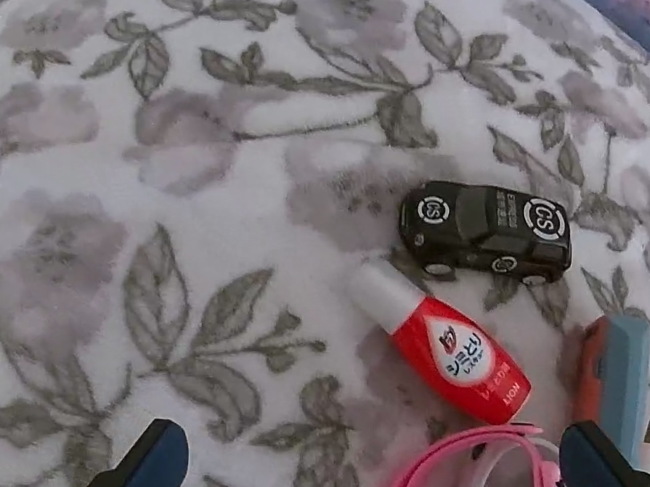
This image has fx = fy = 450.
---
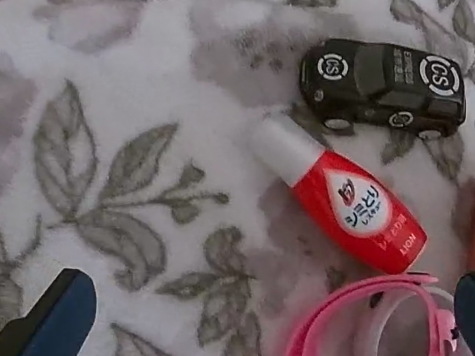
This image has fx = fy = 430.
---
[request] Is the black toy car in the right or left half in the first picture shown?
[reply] right
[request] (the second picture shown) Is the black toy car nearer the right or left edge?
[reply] right
